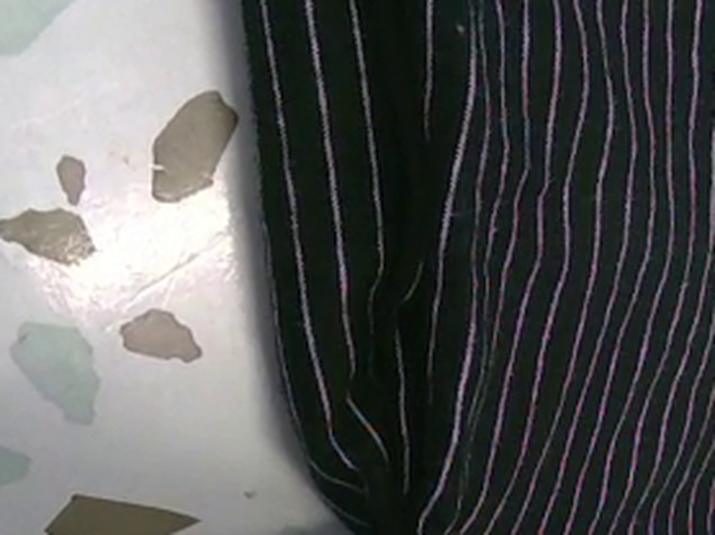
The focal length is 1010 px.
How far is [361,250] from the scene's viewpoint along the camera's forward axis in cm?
13.3

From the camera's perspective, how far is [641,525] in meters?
0.17

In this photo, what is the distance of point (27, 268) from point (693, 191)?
10.3 centimetres

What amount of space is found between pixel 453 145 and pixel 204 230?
34 mm

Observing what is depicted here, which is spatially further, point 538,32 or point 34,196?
point 538,32

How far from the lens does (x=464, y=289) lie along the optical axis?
139 mm

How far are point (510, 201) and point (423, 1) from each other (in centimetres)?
3.2

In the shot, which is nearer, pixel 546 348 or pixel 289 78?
pixel 289 78

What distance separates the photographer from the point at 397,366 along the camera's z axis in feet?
0.45

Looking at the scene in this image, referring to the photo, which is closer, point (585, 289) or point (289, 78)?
point (289, 78)

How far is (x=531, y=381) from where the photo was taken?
0.502 feet

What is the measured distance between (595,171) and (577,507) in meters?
0.06

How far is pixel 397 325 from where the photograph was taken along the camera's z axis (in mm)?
136

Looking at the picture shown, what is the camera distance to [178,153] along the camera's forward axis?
0.398ft

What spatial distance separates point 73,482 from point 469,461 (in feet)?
0.19

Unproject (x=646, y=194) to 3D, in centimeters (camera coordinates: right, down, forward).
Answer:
(4.6, -1.2, 15.7)

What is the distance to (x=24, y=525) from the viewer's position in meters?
0.12

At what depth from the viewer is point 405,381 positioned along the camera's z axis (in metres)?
0.14

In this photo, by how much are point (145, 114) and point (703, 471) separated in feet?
0.39

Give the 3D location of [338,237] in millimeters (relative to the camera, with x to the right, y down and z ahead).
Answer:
(-2, -4, 131)

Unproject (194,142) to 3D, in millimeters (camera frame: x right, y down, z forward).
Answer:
(-19, -14, 122)
